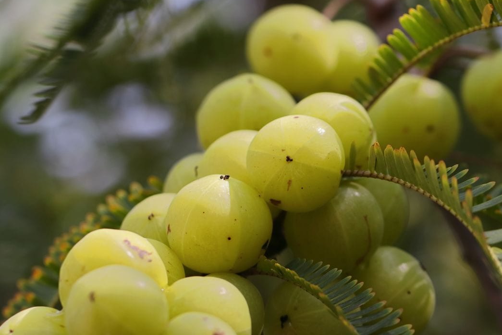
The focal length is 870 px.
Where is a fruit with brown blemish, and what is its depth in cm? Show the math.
Position in the image: (110, 254)
Endpoints: (61, 265), (156, 251)
Size in the image = sqrt((156 - 61)^2 + (265 - 251)^2) = 96 px
Actual size ≈ 2.8 cm
Depth = focal length * actual size / size in the image = 870 * 2.8 / 96 = 25.4 cm
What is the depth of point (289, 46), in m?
0.372
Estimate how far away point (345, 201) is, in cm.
28.9
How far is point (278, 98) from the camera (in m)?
0.324
